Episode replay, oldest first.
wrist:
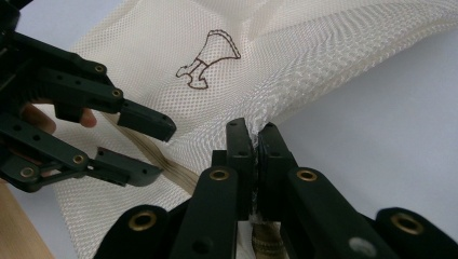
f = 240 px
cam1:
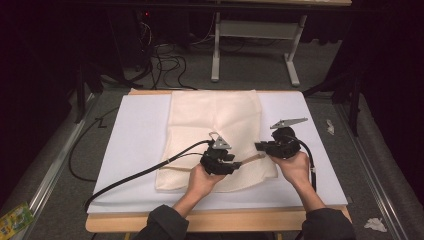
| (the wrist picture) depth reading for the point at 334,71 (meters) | 0.130 |
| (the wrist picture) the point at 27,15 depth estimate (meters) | 0.371 |
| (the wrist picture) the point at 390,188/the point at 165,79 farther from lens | point at 165,79 |
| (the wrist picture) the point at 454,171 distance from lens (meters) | 0.186 |
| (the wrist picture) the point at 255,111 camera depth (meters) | 0.121 |
